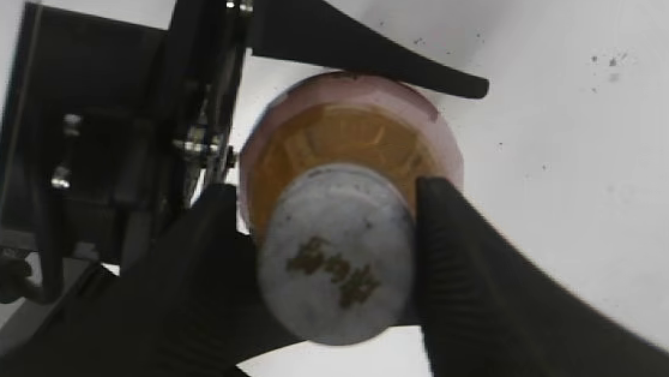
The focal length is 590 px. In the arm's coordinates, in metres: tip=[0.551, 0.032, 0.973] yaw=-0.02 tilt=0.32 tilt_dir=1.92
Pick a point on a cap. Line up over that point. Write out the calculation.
Cap: pixel (333, 269)
Spot straight below the gripper: (328, 225)
Gap right in the picture: about 0.003 m
Gap up in the picture: about -0.002 m
Picture right, in the arm's axes = (cos(yaw), sin(yaw)) = (cos(-0.02), sin(-0.02)) = (1.000, -0.020)
Picture up, in the arm's axes = (-sin(yaw), cos(yaw)) = (0.020, 1.000)
Move = gap right * picture right + gap up * picture up = 0.003 * (1.000, -0.020) + (-0.002) * (0.020, 1.000) = (0.003, -0.002) m
Goal = tip + move = (0.551, 0.032) + (0.003, -0.002) = (0.554, 0.030) m
Distance to move = sqrt(0.003^2 + (-0.002)^2) = 0.004 m
Lined up to begin with (within 0.02 m)? 0.004 < 0.02, so yes
